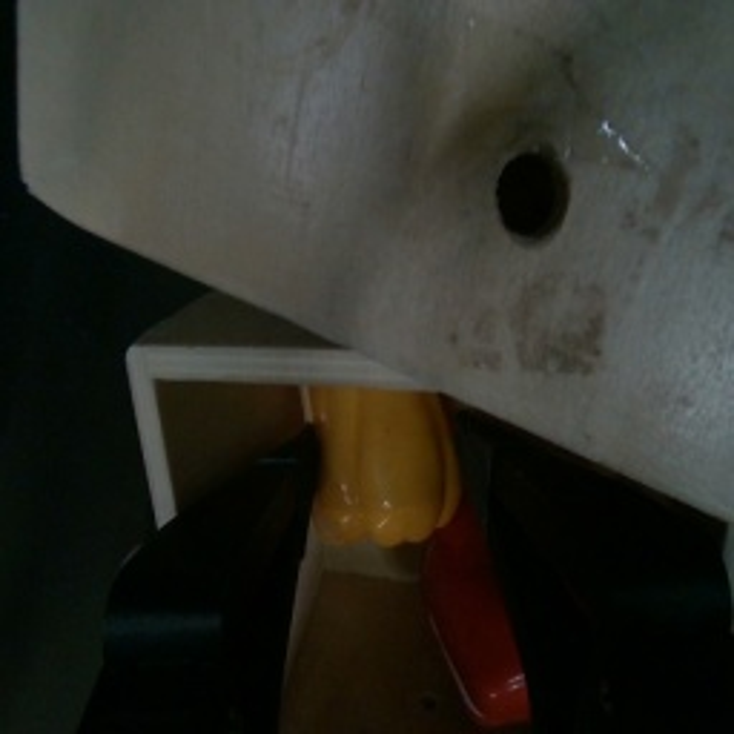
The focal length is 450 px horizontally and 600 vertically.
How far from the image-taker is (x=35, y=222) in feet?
0.611

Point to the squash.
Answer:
(374, 474)

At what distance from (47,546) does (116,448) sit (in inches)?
2.57

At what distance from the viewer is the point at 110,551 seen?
0.702 ft

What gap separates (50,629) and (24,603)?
0.017 meters

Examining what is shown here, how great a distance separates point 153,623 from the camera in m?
0.070

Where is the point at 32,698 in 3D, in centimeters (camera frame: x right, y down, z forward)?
(-18.7, 13.7, 24.9)

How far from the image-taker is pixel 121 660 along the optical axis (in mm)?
70

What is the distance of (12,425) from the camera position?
0.692 ft

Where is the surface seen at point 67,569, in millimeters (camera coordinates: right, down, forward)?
(-151, 75, 223)

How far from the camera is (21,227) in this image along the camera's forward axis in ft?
0.615

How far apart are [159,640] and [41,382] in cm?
17.9

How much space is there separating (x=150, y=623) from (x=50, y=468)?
18.4 centimetres

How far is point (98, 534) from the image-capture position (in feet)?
0.700

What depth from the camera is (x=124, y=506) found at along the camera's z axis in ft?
0.677
